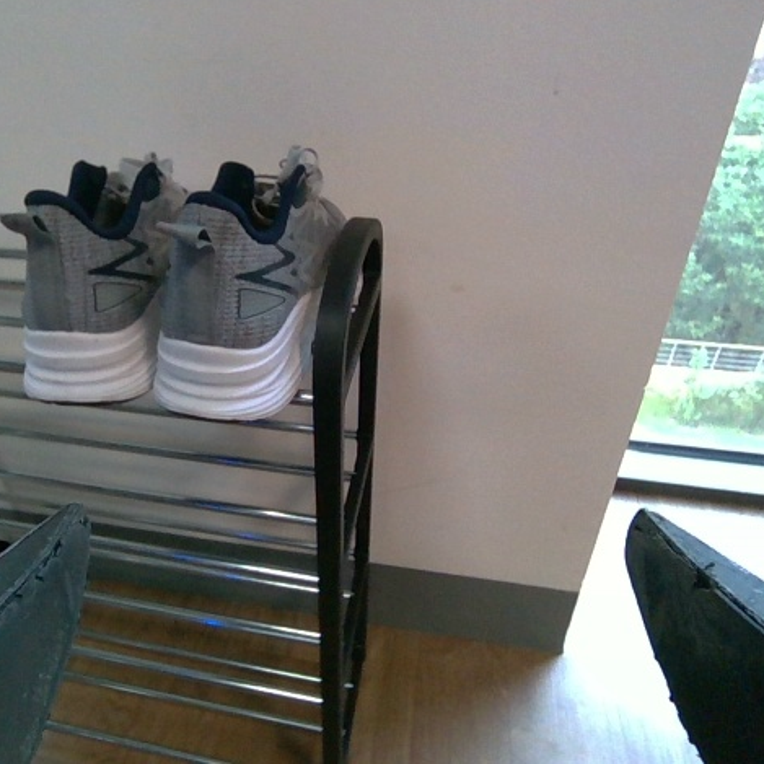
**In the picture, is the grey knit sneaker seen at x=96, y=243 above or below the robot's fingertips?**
above

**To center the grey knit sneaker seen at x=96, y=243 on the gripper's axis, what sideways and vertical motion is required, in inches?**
4.9 inches left, then 1.7 inches down

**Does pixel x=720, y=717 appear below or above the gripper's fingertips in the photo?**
below

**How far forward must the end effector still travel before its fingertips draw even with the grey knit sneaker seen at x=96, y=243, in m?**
0.273 meters

